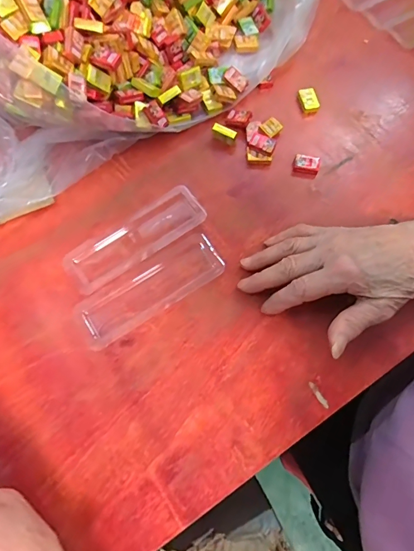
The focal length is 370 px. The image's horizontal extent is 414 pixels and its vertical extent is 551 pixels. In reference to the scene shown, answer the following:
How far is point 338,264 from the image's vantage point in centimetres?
29.3

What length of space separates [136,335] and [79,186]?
0.165 meters

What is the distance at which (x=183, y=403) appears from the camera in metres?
0.322

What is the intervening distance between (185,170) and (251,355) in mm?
196

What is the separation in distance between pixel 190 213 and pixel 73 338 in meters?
0.158

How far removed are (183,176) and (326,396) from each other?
24.6 centimetres

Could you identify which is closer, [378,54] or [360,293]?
[360,293]

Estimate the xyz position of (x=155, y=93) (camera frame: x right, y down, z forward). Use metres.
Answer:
(-0.052, -0.184, 0.370)

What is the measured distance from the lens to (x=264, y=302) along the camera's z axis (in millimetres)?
336

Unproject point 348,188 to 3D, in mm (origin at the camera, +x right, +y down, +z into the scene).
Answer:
(144, -88, 375)

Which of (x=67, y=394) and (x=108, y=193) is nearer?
(x=67, y=394)

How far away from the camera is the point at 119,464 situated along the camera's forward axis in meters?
0.309

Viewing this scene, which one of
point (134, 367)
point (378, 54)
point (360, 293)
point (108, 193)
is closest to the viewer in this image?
point (360, 293)

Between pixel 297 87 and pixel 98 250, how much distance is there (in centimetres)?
27.8

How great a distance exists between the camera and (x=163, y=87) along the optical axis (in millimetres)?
379

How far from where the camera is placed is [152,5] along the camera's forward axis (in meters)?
0.372

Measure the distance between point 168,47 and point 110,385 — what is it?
33.9cm

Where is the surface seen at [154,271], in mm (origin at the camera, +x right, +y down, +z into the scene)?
(-50, -4, 355)

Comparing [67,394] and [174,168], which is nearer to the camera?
[67,394]

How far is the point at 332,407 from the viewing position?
31.9 cm

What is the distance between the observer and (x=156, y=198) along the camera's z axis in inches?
14.68

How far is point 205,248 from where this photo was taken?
1.163 ft

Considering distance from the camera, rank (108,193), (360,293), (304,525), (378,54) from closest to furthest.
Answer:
(360,293), (108,193), (378,54), (304,525)
